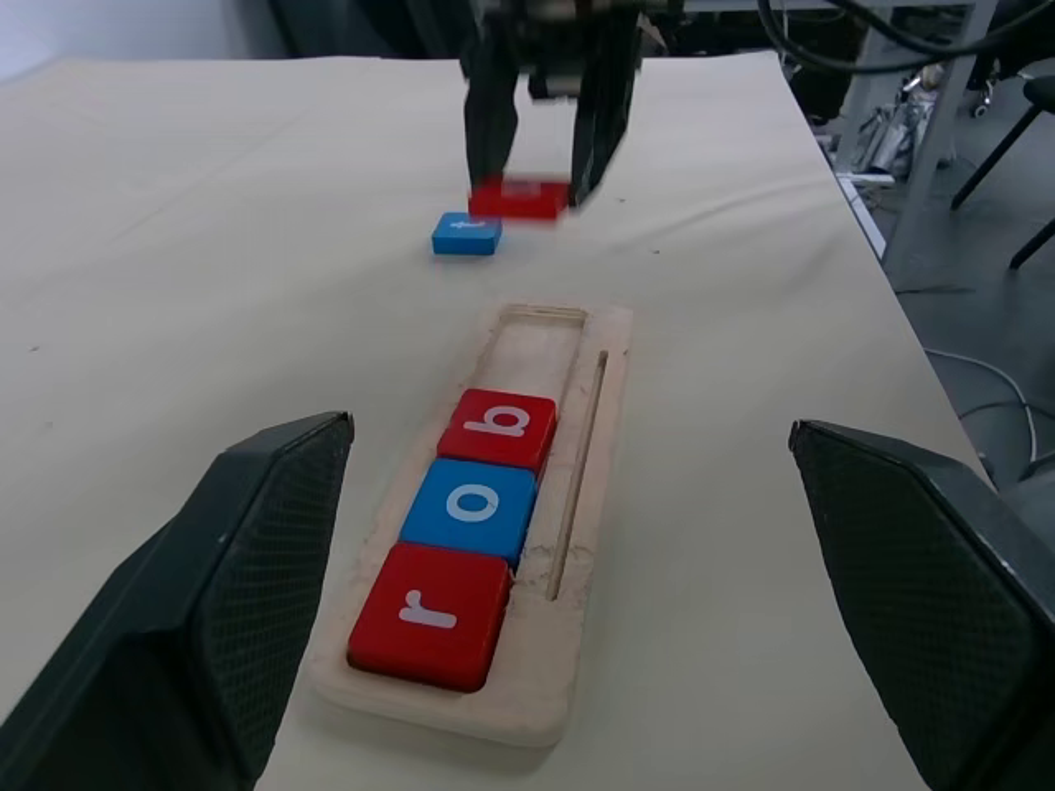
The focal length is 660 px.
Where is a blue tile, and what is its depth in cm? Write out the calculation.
Location: (470, 506)
Edge pixels: (417, 493), (527, 520)
Size in pixels = sqrt((527 - 417)^2 + (520 - 493)^2) = 113 px
Actual size ≈ 3.2 cm
Distance = focal length * actual size / size in pixels = 660 * 3.2 / 113 = 18.7 cm
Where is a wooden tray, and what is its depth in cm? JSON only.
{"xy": [562, 355], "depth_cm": 26.0}
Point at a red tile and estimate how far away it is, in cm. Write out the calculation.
Location: (431, 618)
Edge pixels: (415, 679), (444, 548)
Size in pixels = sqrt((444 - 415)^2 + (679 - 548)^2) = 134 px
Actual size ≈ 3.3 cm
Distance = focal length * actual size / size in pixels = 660 * 3.3 / 134 = 16.3 cm
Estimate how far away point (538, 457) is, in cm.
19.7
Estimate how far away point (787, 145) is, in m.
0.448
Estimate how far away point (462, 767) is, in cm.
14.6
